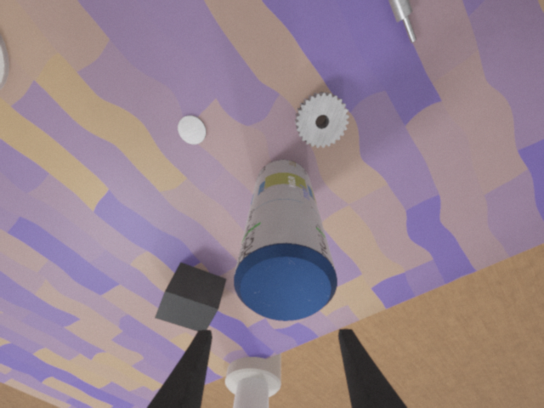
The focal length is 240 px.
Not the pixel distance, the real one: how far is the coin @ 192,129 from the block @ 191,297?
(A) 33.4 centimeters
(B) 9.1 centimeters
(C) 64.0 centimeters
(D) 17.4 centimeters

D

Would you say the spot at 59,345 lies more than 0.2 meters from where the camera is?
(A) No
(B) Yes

B

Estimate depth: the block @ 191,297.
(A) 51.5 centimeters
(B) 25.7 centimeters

B

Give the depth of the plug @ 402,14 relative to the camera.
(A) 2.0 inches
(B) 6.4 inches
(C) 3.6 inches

B

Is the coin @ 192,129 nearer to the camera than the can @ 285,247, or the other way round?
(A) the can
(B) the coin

A

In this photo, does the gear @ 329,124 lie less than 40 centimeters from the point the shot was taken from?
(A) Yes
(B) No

A

